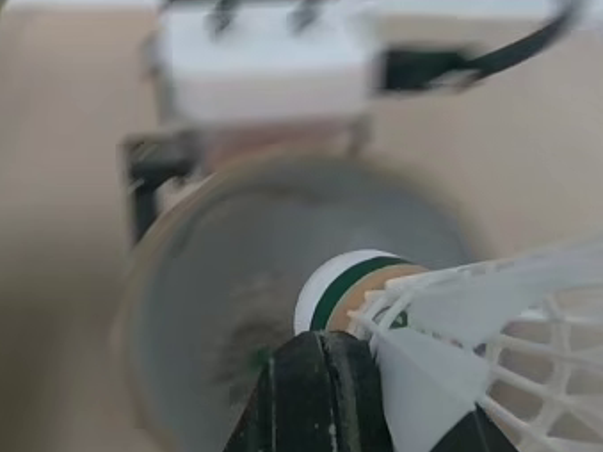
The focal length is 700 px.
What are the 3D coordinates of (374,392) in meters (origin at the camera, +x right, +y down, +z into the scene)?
(0.007, 0.017, 0.071)

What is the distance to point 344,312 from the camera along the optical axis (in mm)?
103

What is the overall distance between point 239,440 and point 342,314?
1.57 inches

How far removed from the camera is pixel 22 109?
39.8 cm

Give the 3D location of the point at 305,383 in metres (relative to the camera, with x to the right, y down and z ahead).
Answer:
(0.000, 0.016, 0.071)

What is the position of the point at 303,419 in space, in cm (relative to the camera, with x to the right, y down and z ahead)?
(0.0, 1.9, 6.6)

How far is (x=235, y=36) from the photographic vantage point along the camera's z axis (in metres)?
0.17

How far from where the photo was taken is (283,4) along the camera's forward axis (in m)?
0.18

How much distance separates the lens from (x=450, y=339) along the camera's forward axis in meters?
0.08

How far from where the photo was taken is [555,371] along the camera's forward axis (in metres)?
0.10

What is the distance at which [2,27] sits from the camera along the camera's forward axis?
49.8 centimetres

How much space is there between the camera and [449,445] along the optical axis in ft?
0.21

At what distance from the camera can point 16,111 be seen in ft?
1.30
